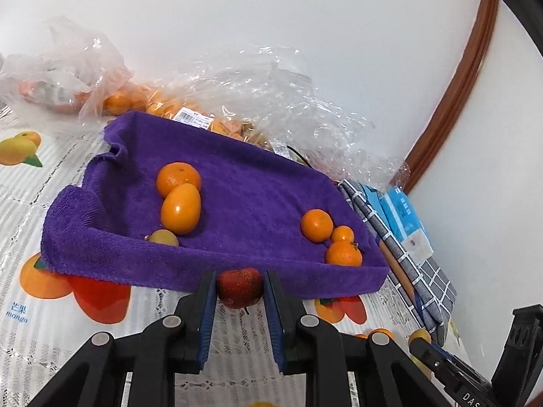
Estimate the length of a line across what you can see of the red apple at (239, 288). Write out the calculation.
Physical size: about 2.0 cm
Endpoints: (238, 269), (242, 308)
Apparent size = sqrt((242 - 238)^2 + (308 - 269)^2) = 39 px
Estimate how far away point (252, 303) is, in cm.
11.5
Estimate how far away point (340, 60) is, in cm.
39.7
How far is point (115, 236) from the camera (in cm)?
12.5
